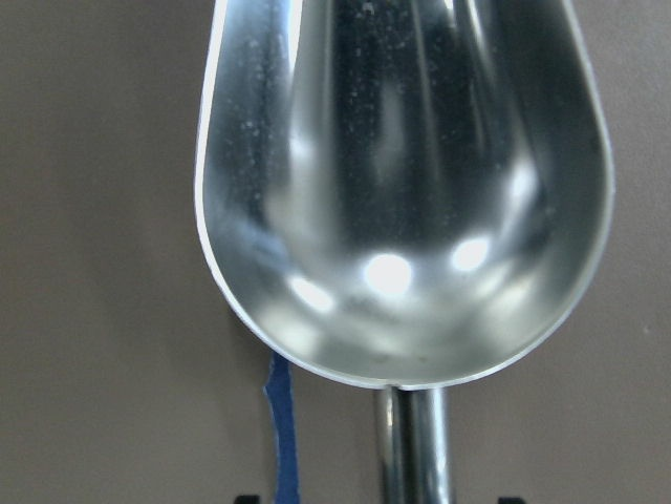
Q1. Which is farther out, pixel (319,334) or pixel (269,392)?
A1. pixel (269,392)

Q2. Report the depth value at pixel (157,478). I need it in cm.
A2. 17.1

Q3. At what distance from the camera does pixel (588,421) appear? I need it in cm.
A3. 16.3

